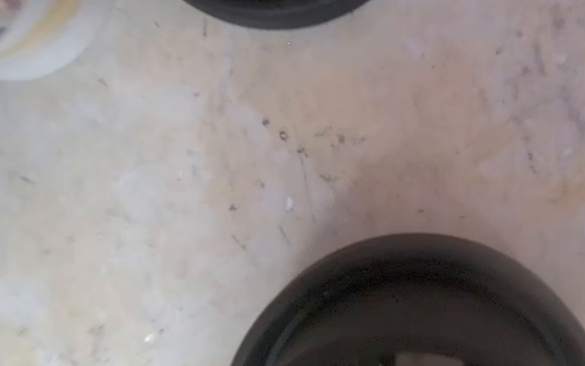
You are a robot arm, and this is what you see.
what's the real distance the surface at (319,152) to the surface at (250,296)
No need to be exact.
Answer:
Around 0.04 metres.
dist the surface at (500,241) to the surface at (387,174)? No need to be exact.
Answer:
Around 0.04 metres.
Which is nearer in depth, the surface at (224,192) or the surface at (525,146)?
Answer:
The surface at (525,146).
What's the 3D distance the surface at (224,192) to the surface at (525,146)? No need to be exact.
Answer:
Around 0.08 metres.
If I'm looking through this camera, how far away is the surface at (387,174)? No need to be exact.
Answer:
Around 0.12 metres.
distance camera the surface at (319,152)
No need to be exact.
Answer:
Around 0.13 metres.
